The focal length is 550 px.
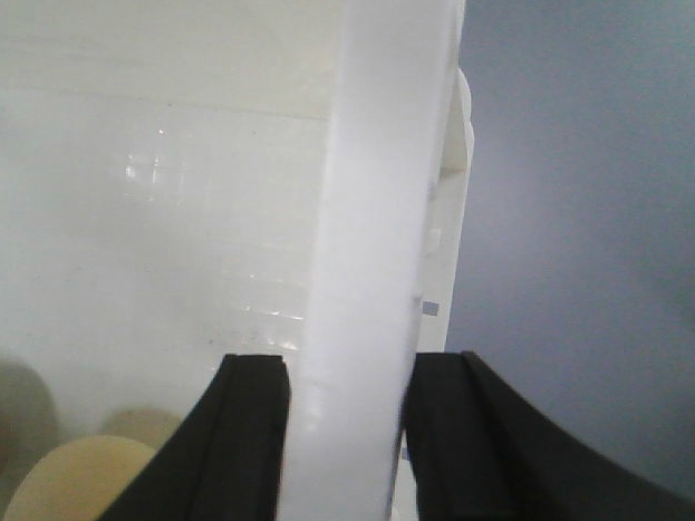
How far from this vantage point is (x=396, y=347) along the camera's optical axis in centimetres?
8.5

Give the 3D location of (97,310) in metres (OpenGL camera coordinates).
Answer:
(-0.152, -0.030, -0.339)

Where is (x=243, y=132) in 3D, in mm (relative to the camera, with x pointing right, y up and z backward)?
(-61, 75, -321)

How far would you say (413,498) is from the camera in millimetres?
253

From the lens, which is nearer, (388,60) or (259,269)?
(388,60)

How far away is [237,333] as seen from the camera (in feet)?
1.060

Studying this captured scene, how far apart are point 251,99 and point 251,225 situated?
0.072 m

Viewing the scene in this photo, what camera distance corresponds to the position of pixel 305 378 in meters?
0.084

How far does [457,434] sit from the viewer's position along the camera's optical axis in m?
0.087

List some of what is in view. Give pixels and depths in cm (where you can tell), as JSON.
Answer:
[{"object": "white wall", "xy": [376, 275], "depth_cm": 8.5}, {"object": "yellow toy", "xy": [75, 485]}]

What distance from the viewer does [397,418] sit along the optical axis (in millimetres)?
88

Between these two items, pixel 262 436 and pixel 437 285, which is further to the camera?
pixel 437 285

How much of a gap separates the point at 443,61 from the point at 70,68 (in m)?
0.279

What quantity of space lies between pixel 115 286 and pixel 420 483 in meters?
0.288

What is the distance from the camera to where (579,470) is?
7.3 cm

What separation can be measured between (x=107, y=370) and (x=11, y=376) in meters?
0.069

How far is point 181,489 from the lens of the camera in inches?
2.92
